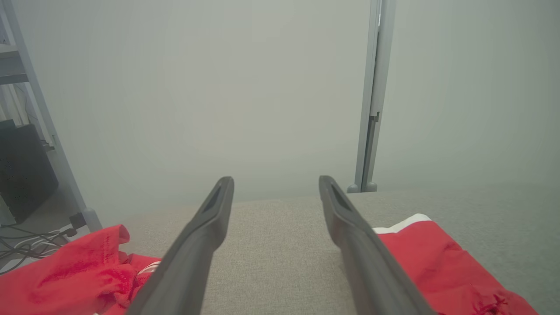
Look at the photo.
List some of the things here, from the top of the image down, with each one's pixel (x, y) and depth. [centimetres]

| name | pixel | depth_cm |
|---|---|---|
| grey partition panel | [374, 93] | 70.4 |
| red cloth | [89, 274] | 22.6 |
| red cloth | [452, 282] | 22.8 |

